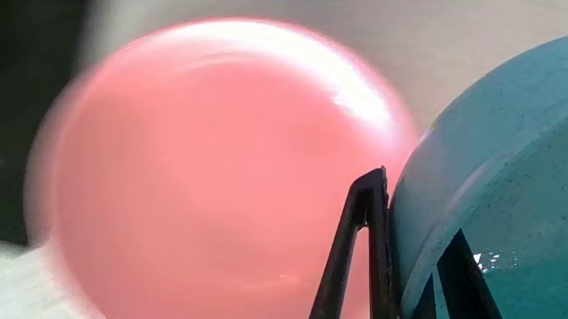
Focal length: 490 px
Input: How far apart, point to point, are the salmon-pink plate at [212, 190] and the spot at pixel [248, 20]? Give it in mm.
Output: 98 mm
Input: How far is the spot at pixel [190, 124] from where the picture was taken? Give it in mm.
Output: 290 mm
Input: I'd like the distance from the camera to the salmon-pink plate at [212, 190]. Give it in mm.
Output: 297 mm
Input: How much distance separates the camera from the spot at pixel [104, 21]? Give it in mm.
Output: 281 mm
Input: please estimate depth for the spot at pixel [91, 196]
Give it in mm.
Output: 288 mm
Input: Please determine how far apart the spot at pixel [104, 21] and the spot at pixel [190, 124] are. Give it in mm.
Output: 67 mm
